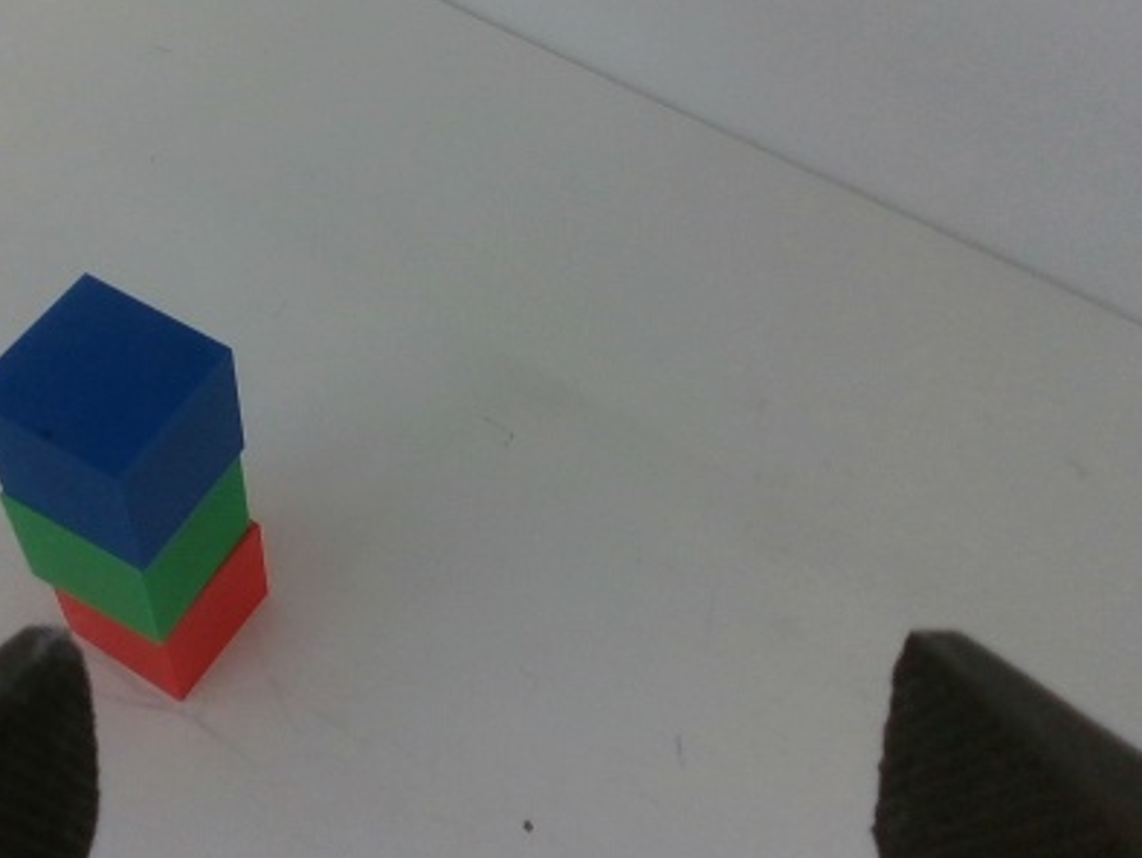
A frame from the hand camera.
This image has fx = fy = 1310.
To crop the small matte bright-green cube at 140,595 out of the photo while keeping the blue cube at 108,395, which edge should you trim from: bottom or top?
bottom
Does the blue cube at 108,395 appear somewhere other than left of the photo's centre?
no
